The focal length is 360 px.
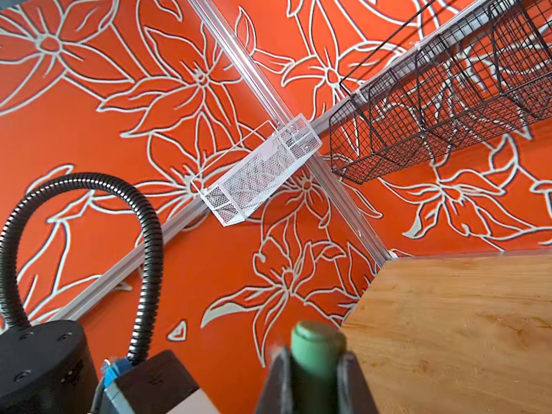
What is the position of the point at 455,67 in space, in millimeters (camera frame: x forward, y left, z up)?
(514, -282, 206)

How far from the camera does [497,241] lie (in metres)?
0.675

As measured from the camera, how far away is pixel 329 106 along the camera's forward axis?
0.789m

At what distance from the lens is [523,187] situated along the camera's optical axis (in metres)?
0.565

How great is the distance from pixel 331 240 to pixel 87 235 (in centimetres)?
55.3

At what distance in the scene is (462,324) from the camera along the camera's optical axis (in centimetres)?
59.8

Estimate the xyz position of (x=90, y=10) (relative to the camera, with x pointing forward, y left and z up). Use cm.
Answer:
(79.3, 40.0, 40.5)

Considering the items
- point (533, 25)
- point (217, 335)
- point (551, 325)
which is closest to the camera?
point (533, 25)

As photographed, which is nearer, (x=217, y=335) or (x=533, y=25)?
(x=533, y=25)

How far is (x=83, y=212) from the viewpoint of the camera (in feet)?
2.441

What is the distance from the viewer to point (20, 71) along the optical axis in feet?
2.396

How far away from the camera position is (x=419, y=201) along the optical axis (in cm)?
77.4

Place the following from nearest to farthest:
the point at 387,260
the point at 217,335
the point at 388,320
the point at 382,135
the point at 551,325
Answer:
the point at 551,325 → the point at 382,135 → the point at 388,320 → the point at 217,335 → the point at 387,260

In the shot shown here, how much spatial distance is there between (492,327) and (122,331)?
0.655 m

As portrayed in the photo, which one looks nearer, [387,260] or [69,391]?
[69,391]

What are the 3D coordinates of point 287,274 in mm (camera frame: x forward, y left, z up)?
(895, -35, -150)

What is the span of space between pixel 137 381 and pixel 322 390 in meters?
0.107

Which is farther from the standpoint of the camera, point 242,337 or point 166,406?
point 242,337

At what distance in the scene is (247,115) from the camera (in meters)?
0.911

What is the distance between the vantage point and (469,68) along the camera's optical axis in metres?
0.499

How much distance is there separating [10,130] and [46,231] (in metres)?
0.189

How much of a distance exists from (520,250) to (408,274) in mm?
251

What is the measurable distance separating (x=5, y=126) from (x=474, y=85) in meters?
0.830
